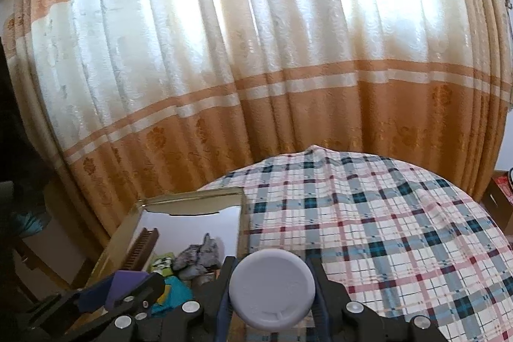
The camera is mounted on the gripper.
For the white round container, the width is 3.6 centimetres.
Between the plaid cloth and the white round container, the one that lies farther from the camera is the plaid cloth.
